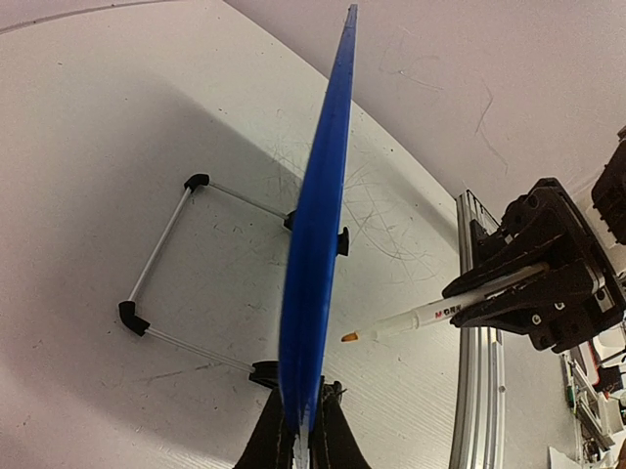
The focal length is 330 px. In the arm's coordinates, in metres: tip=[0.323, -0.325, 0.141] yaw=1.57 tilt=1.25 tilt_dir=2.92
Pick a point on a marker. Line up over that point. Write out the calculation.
Marker: pixel (430, 315)
Where the gripper would land: (187, 429)
Gap right in the image ≈ 0.063 m
Gap up in the image ≈ 0.041 m
Image right, in the arm's axes = (cos(yaw), sin(yaw)) = (cos(1.57), sin(1.57)) = (0.001, 1.000)
Image up, in the arm's axes = (-sin(yaw), cos(yaw)) = (-1.000, 0.001)
Move = gap right * image right + gap up * image up = 0.063 * (0.001, 1.000) + 0.041 * (-1.000, 0.001) = (-0.041, 0.063) m
Target = tip + move = (0.323, -0.325) + (-0.041, 0.063) = (0.282, -0.262) m
Length of the move = sqrt((-0.041)^2 + 0.063^2) = 0.075 m
Lined up to begin with (within 0.02 m)? 0.075 >= 0.02, so no
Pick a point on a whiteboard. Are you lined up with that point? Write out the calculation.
Whiteboard: pixel (235, 274)
Where the gripper would land: (187, 429)
Gap right in the image ≈ 0.018 m
Gap up in the image ≈ 0.129 m
Image right, in the arm's axes = (cos(yaw), sin(yaw)) = (cos(1.57), sin(1.57)) = (0.001, 1.000)
Image up, in the arm's axes = (-sin(yaw), cos(yaw)) = (-1.000, 0.001)
Move = gap right * image right + gap up * image up = 0.018 * (0.001, 1.000) + 0.129 * (-1.000, 0.001) = (-0.129, 0.018) m
Target = tip + move = (0.323, -0.325) + (-0.129, 0.018) = (0.194, -0.307) m
Length of the move = sqrt((-0.129)^2 + 0.018^2) = 0.130 m
Lined up (within 0.02 m)? 0.130 >= 0.02, so no
